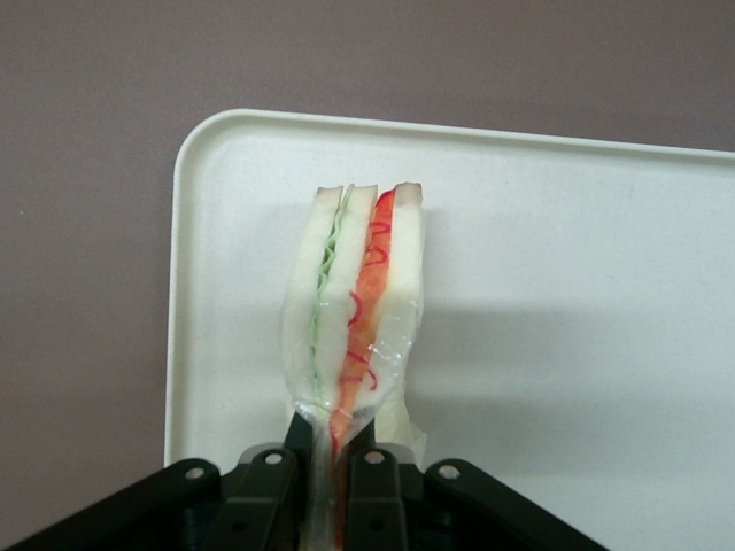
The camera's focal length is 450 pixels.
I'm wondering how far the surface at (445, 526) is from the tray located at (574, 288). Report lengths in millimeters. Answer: Around 166 millimeters.
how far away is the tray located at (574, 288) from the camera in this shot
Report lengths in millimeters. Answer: Around 234 millimeters.
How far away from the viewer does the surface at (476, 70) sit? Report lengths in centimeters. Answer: Around 22.4 centimeters.
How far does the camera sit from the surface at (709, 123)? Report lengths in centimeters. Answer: Around 22.9 centimeters.
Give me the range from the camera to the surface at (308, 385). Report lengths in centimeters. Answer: Around 13.7 centimeters.
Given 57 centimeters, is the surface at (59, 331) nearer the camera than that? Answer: Yes.
